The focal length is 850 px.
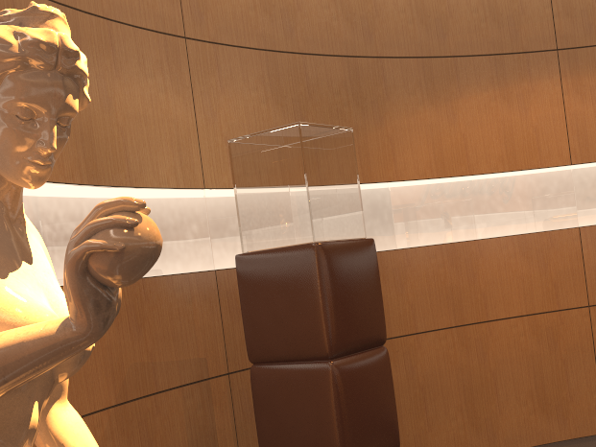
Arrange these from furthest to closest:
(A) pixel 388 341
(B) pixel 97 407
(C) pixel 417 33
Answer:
(C) pixel 417 33
(A) pixel 388 341
(B) pixel 97 407

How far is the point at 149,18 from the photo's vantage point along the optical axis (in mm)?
4095

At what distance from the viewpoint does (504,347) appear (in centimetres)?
525

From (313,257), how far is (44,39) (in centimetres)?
227

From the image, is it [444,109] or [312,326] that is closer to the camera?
[312,326]

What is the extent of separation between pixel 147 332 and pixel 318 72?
1904mm

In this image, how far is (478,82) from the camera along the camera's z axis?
5.36 m

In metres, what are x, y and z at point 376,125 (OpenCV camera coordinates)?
(0.47, -0.58, 5.06)

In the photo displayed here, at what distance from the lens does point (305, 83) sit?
4.82 m

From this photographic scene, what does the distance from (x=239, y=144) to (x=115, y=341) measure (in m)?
0.99

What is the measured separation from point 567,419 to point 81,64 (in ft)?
15.4

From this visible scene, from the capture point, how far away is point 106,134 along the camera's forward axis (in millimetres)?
3732

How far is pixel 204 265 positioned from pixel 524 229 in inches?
88.3

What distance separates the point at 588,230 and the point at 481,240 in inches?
29.4

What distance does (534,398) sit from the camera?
5.27 m

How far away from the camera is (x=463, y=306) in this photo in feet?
17.0

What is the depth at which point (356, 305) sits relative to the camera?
3.60 meters

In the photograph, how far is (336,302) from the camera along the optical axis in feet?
11.5

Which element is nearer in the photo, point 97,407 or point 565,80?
point 97,407

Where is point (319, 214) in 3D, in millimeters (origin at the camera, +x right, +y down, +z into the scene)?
(89, -37, 3560)

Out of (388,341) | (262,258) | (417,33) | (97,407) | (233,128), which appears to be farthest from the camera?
(417,33)

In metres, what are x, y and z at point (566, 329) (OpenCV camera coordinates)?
(1.72, 0.68, 5.35)

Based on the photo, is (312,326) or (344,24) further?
(344,24)
